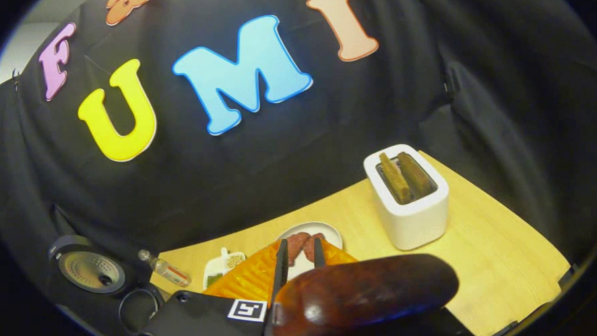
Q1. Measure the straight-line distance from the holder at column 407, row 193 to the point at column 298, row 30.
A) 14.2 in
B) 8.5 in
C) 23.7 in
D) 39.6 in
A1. C) 23.7 in

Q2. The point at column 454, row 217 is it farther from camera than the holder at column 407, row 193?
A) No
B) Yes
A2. B) Yes

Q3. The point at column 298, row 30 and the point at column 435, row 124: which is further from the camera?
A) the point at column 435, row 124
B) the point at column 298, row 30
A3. A) the point at column 435, row 124

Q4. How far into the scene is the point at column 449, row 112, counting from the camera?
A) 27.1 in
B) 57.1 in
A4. A) 27.1 in

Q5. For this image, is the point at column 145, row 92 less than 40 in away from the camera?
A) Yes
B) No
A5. A) Yes

